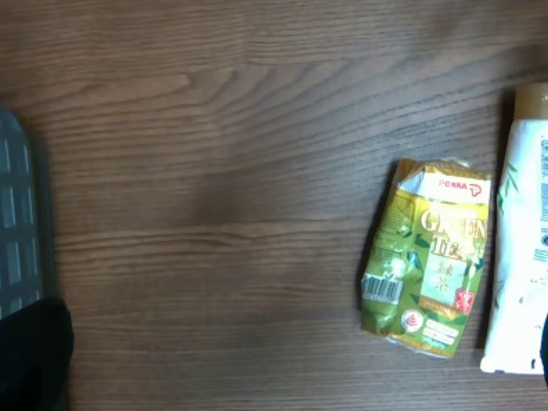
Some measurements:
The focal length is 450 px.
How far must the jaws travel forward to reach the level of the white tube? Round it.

8 in along the approach axis.

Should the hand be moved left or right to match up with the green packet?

I'm going with right.

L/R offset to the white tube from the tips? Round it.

7 in to the right to line up with the white tube.

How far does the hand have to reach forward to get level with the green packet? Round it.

The green packet is 7 in ahead.

